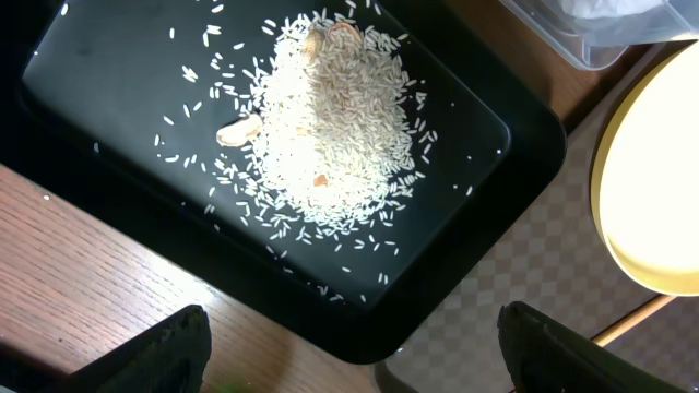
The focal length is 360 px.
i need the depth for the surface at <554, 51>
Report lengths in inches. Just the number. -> 8.5
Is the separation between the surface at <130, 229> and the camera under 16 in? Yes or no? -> yes
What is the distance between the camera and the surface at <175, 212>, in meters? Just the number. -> 0.215
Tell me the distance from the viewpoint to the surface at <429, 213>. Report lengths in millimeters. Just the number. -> 236
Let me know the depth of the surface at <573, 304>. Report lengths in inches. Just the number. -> 10.7
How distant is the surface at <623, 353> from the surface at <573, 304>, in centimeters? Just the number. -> 7.5
